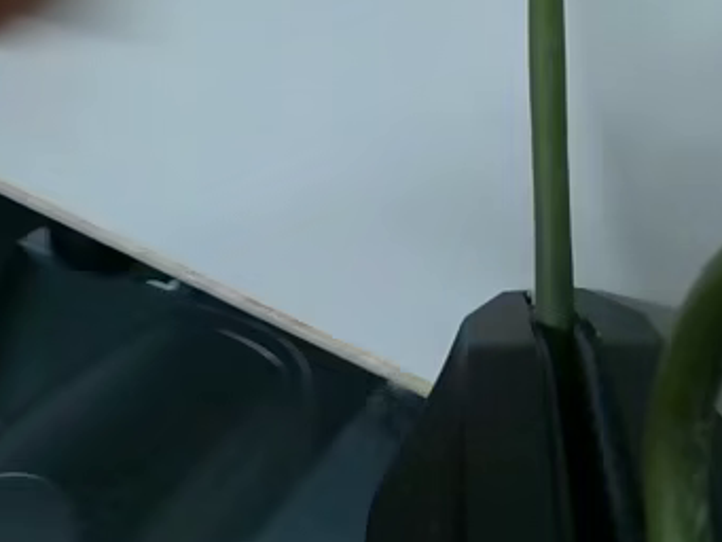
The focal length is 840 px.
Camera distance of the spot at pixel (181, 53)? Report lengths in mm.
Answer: Its depth is about 139 millimetres.
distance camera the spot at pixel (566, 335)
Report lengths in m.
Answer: 0.083 metres from the camera.
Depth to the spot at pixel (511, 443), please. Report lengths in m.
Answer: Looks like 0.066 metres.
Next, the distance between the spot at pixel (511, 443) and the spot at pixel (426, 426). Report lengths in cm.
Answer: The distance is about 0.8 centimetres.
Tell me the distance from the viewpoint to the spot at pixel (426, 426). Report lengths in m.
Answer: About 0.071 metres from the camera.
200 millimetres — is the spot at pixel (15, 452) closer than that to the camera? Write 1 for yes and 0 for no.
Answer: 0
